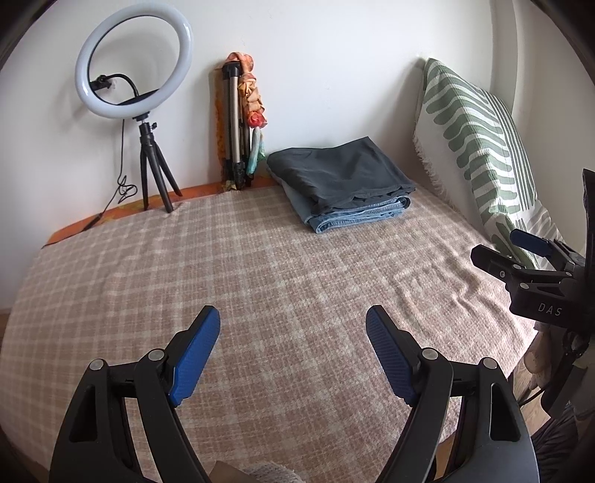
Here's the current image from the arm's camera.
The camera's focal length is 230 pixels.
**The surface at (324, 199) is how far from the surface at (463, 313)?**
28.5 centimetres.

**Is the gap between the camera and the surface at (324, 199) smaller than 18 centimetres?**
No.

**the surface at (199, 154) further from lens than the surface at (323, 221)**
Yes.

**What's the camera's distance to the surface at (125, 269)?**
31.3 centimetres.

**The surface at (312, 324) from the surface at (125, 269), distance?**
31.9 centimetres.

**Range to the surface at (270, 156)?**
52.3 centimetres.

**How far away does the surface at (463, 313) sit from the point where this was shot?**
26.5 centimetres.

